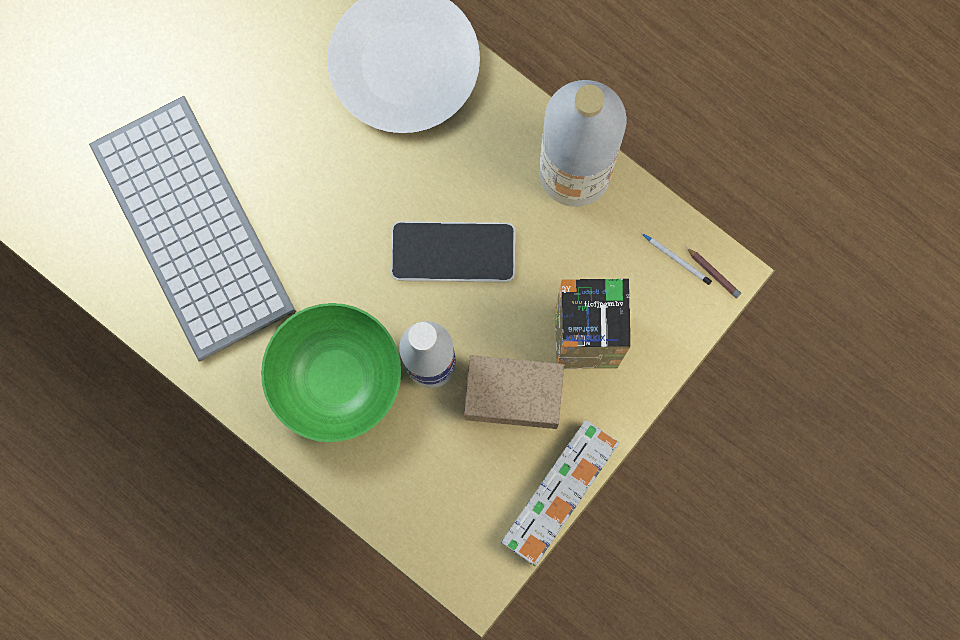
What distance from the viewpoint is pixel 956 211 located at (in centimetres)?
271.2

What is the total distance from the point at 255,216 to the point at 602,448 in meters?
0.51

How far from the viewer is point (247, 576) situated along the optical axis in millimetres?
2634

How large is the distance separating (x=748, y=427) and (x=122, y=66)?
1201mm

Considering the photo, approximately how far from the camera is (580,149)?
173.1 cm

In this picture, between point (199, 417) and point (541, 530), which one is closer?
point (541, 530)

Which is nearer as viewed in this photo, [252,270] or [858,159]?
[252,270]

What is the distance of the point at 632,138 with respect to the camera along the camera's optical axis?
273.7 centimetres

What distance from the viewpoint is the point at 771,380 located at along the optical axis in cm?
267.3

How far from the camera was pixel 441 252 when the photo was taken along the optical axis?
195.7 cm

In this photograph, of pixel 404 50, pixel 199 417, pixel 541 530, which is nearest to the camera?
pixel 541 530

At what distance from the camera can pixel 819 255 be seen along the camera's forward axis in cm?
270.3

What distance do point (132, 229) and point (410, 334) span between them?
0.44 m

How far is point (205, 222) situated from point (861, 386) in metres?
1.21

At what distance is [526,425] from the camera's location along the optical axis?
192.3cm

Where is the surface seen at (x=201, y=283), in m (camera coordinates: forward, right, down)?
(1.949, -0.334, -0.044)

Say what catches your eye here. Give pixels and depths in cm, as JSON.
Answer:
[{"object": "box", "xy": [592, 323], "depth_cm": 175.3}, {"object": "bottle", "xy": [428, 354], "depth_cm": 175.3}]

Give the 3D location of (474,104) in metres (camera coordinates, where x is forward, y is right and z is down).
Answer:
(1.993, -0.007, -0.264)
